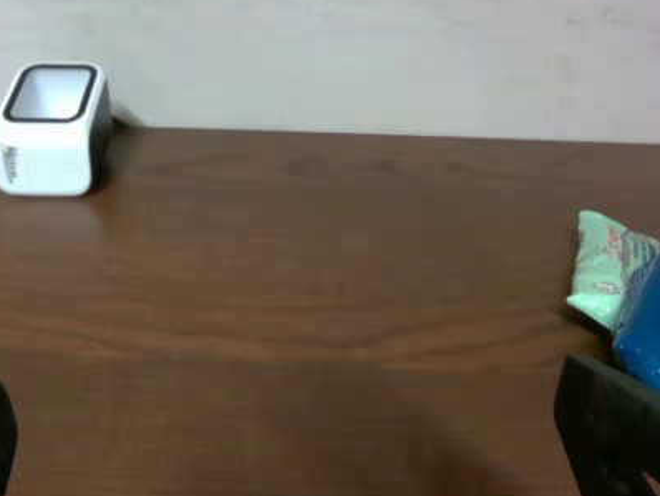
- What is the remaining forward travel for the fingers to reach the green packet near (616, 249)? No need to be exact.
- Approx. 0.26 m.
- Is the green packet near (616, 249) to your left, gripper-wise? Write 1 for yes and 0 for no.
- 0
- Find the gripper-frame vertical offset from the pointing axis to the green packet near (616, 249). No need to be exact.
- Down by 0.10 m.
